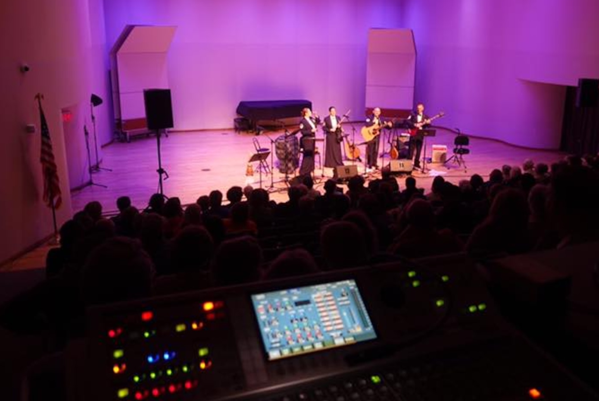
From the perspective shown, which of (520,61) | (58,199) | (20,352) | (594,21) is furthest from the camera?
(520,61)

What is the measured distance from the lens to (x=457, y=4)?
15280 mm

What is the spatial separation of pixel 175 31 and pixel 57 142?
8404 millimetres

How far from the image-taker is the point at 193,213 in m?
5.18

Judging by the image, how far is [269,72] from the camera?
1735 cm

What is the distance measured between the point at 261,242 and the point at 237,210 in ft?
1.25

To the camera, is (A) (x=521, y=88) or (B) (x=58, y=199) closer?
(B) (x=58, y=199)

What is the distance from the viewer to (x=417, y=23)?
56.9 feet

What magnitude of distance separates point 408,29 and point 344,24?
2033mm

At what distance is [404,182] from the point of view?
37.4 feet

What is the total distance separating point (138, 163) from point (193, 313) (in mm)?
11732

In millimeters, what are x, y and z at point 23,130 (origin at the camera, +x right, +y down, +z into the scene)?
(-3434, -884, 7411)

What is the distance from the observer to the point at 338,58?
17859 mm

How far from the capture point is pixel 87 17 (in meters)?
10.6

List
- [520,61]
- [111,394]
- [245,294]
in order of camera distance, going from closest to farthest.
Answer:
[111,394], [245,294], [520,61]

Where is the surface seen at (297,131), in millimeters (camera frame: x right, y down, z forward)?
(-20, -1334, 11100)

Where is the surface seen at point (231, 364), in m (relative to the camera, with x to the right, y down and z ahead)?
(-0.16, 0.39, 1.40)

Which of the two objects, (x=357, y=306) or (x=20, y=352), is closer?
(x=357, y=306)

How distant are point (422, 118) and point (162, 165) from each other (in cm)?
566

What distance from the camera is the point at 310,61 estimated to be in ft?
57.7

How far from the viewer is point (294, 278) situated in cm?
160

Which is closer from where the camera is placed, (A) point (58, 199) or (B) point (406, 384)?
(B) point (406, 384)

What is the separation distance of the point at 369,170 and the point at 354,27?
728cm
